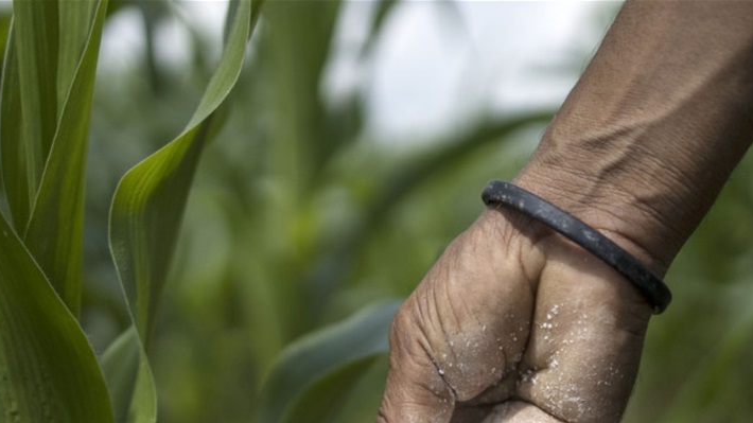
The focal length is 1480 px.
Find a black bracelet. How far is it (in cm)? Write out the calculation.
Position in the image: (581, 239)
Edge pixels: (491, 180), (670, 297)
Apparent size = sqrt((670 - 491)**2 + (297 - 180)**2) = 214 px
Actual size ~ 6.9 cm
Distance from the camera = focal length * actual size / apparent size = 1480 * 6.9 / 214 = 47.7 cm
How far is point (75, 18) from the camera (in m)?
0.472
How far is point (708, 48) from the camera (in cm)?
46.2
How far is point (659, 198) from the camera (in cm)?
48.3
